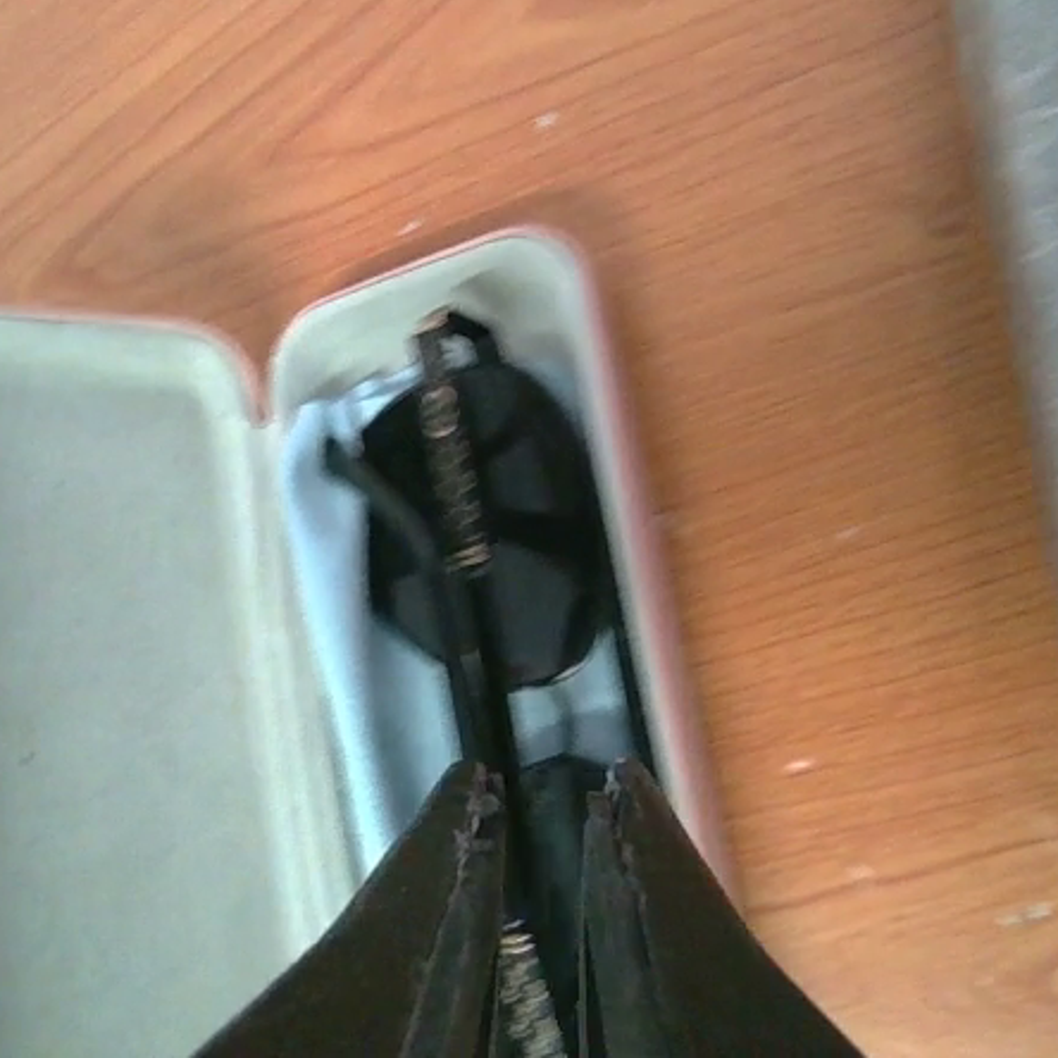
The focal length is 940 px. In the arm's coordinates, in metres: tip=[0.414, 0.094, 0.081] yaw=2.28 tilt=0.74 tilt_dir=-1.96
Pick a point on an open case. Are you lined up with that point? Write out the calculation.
Open case: pixel (60, 630)
Going straight down, the gripper lands at: (713, 729)
Error right in the picture ≈ -0.102 m
Error up in the picture ≈ 0.018 m
Picture right, in the arm's axes = (cos(yaw), sin(yaw)) = (cos(2.28), sin(2.28)) = (-0.651, 0.759)
Picture up, in the arm's axes = (-sin(yaw), cos(yaw)) = (-0.759, -0.651)
Move = error right × picture right + error up × picture up = -0.102 × (-0.651, 0.759) + 0.018 × (-0.759, -0.651) = (0.053, -0.089) m
Goal = tip + move = (0.414, 0.094) + (0.053, -0.089) = (0.467, 0.005) m
Distance to move = √(0.053² + (-0.089)²) = 0.104 m
Lined up (within 0.02 m)? 0.104 ≥ 0.02, so no
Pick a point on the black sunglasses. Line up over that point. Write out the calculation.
Black sunglasses: pixel (492, 539)
Going straight down, the gripper lands at: (713, 729)
Error right in the picture ≈ -0.034 m
Error up in the picture ≈ 0.033 m
Picture right, in the arm's axes = (cos(yaw), sin(yaw)) = (cos(2.28), sin(2.28)) = (-0.651, 0.759)
Picture up, in the arm's axes = (-sin(yaw), cos(yaw)) = (-0.759, -0.651)
Move = error right × picture right + error up × picture up = -0.034 × (-0.651, 0.759) + 0.033 × (-0.759, -0.651) = (-0.003, -0.047) m
Goal = tip + move = (0.414, 0.094) + (-0.003, -0.047) = (0.411, 0.047) m
Distance to move = √((-0.003)² + (-0.047)²) = 0.047 m
Already lined up (within 0.02 m)? 0.047 ≥ 0.02, so no
